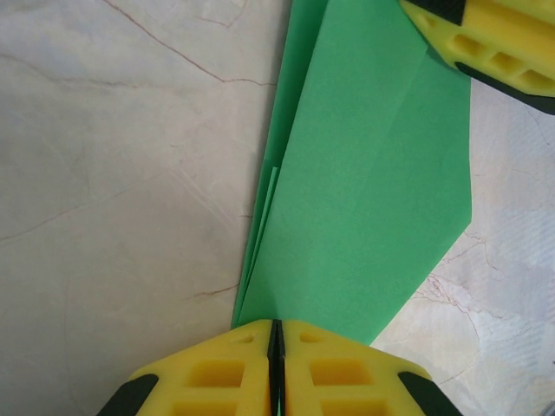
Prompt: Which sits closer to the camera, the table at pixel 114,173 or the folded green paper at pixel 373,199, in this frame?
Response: The table.

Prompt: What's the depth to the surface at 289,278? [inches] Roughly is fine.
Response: Approximately 4 inches.

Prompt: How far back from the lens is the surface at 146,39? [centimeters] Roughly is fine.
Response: Approximately 7 centimeters.

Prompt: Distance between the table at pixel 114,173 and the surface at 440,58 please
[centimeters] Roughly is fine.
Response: Approximately 12 centimeters.

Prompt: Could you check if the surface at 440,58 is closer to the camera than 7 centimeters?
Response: No.

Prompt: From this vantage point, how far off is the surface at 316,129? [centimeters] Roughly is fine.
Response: Approximately 9 centimeters.

